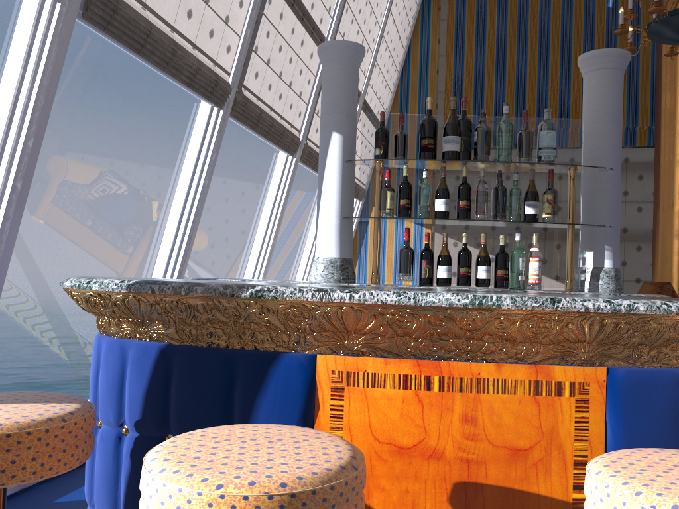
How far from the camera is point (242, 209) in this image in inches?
1071

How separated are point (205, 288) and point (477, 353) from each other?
677 millimetres

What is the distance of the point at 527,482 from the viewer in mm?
1401

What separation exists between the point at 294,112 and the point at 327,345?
388cm

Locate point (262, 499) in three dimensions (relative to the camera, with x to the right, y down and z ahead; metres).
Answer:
(-0.13, 0.35, 0.86)

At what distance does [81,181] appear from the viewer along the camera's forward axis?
22941mm

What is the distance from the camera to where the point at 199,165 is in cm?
383

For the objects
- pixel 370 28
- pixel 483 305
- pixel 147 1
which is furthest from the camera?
pixel 370 28

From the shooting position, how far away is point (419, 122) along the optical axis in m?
2.79

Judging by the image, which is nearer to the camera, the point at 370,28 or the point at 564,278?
the point at 564,278

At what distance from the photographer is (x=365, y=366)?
4.69ft

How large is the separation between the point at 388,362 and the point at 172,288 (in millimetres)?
564

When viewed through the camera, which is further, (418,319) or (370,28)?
(370,28)

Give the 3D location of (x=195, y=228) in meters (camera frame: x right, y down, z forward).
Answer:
(-1.03, -0.21, 3.88)

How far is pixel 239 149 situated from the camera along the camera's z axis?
89.0ft

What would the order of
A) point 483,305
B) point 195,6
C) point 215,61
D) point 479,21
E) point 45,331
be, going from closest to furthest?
point 483,305 < point 195,6 < point 215,61 < point 479,21 < point 45,331

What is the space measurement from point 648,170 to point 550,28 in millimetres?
2230

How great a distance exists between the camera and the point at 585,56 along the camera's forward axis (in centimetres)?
278

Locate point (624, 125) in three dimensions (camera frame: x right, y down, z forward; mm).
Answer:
(3426, -1703, 7406)

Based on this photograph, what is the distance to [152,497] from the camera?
3.00ft

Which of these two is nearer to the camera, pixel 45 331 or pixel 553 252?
pixel 553 252

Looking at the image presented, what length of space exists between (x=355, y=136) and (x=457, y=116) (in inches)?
19.2

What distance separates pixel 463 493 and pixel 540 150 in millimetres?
1721
